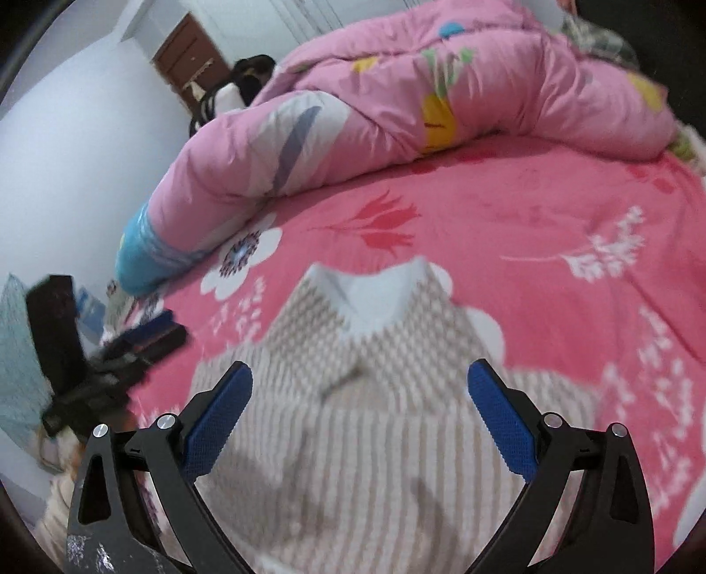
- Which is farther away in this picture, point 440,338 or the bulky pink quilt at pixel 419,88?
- the bulky pink quilt at pixel 419,88
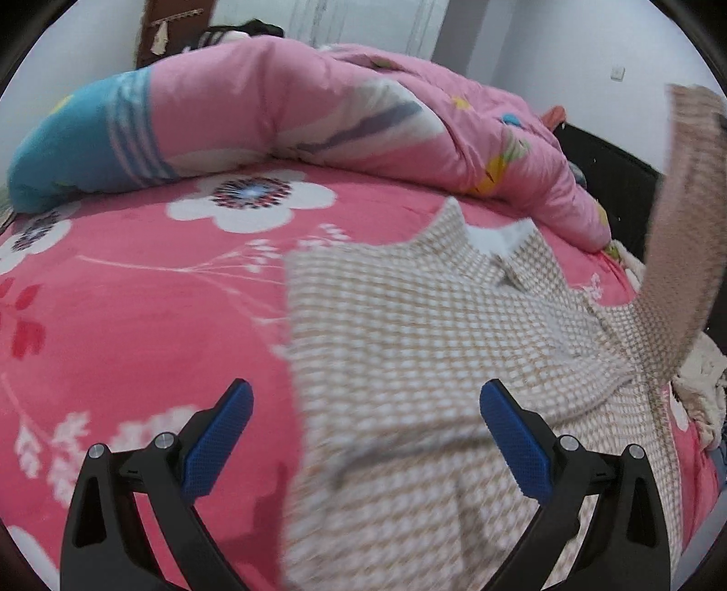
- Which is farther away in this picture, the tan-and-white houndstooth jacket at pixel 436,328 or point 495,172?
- point 495,172
